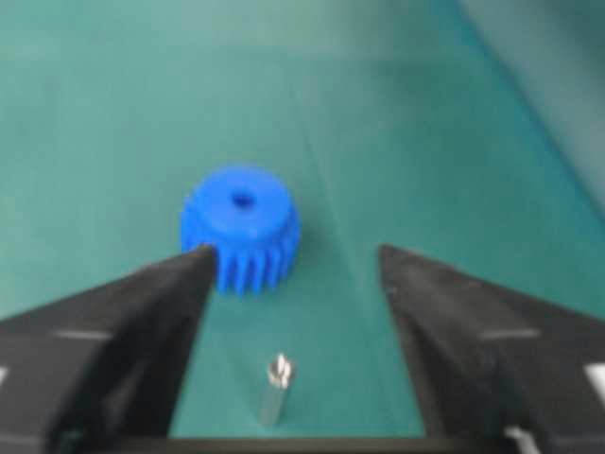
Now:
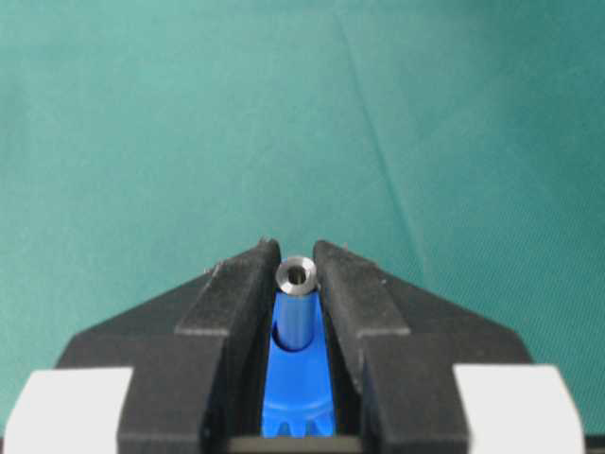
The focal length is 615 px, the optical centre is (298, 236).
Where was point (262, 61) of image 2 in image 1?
[233, 85]
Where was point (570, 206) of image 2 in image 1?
[431, 183]
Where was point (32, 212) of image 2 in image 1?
[69, 153]
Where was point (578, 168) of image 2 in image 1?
[438, 164]
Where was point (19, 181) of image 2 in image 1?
[61, 135]
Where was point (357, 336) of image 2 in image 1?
on the gripper
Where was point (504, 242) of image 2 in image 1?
[386, 199]
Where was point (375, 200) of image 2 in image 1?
[303, 168]
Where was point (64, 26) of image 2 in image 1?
[99, 52]
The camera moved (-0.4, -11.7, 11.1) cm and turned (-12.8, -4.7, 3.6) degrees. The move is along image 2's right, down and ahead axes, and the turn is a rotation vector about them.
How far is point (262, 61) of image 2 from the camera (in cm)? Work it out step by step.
Match in image 1: (233, 85)
Lens distortion: small
With the camera's turn undone = (233, 85) rotated by (12.8, 4.7, -3.6) degrees = (266, -67)
Shift in y = -67 - 61 = -128 px
Pixels from centre = -67 - 236 = -303 px
Depth = (focal length × move down - pixels from centre × move ahead) / shift = (615 × (-11.7) - (-303) × 11.1) / (-128) = (-7195.5 - (-3363.3)) / (-128) = -3832.2 / (-128) = 29.9 cm
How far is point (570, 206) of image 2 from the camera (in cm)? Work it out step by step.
Match in image 1: (431, 183)
Lens distortion: small
With the camera's turn undone = (431, 183) rotated by (12.8, 4.7, -3.6) degrees = (484, 26)
Shift in y = 26 - 206 = -180 px
Pixels from centre = 26 - 236 = -210 px
Depth = (focal length × move down - pixels from centre × move ahead) / shift = (615 × (-11.7) - (-210) × 11.1) / (-180) = (-7195.5 - (-2331)) / (-180) = -4864.5 / (-180) = 27.0 cm
